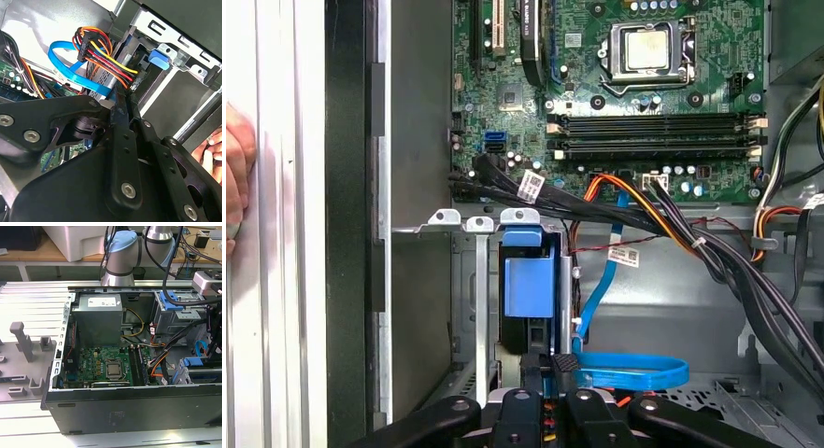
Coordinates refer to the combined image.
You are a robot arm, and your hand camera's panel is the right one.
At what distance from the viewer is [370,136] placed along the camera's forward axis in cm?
15.8

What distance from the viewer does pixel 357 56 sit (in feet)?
0.51

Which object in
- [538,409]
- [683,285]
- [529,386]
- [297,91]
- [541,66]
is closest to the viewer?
[538,409]

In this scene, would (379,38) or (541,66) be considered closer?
(379,38)

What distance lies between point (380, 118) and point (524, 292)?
0.10 metres

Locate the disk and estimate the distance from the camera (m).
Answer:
(527, 289), 0.164 m

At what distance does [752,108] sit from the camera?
0.28m

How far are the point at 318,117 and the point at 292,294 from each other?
171mm

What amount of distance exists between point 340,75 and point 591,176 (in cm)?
17.8

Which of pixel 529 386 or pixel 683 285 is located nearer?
pixel 529 386

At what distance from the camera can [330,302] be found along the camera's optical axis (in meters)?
0.16

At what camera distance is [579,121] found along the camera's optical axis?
0.957 feet

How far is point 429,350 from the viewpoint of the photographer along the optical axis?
260 millimetres

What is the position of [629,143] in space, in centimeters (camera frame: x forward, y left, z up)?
(28.6, -8.2, 6.7)

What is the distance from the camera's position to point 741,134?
27.7 cm

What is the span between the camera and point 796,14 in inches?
10.12

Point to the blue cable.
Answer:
[628, 373]

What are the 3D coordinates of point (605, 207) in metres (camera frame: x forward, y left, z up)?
(0.237, -0.052, 0.014)

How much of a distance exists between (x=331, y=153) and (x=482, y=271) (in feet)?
0.27
